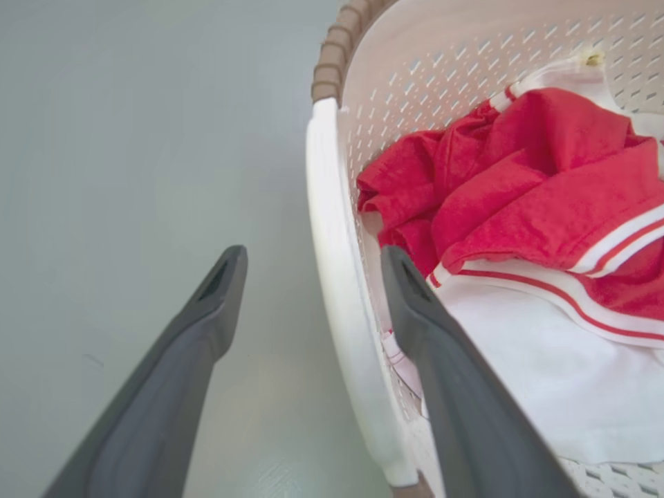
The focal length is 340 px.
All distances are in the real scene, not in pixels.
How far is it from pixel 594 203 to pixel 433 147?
3.23 inches

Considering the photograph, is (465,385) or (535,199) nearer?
(465,385)

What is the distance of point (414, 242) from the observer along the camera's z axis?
20.1 cm

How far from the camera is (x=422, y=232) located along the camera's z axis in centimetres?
20.2

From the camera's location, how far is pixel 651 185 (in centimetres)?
16.1

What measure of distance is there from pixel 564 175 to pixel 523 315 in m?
0.070

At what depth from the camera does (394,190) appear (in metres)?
0.202

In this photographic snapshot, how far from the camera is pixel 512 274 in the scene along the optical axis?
6.83 inches

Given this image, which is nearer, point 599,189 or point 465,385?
point 465,385

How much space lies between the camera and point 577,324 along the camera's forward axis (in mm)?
166

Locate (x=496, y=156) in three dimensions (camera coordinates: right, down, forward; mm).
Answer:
(88, -50, 186)

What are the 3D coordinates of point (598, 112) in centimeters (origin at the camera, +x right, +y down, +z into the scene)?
(13.4, -6.9, 17.3)

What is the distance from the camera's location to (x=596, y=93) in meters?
0.190

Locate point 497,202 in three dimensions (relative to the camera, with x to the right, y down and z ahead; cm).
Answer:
(8.3, -2.4, 17.5)

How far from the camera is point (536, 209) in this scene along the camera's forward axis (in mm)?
164

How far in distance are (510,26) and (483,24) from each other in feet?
0.051

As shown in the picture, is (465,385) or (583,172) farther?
(583,172)

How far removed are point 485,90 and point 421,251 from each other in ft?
0.316

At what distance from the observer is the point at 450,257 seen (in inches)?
6.69

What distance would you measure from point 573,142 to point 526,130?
0.023 metres
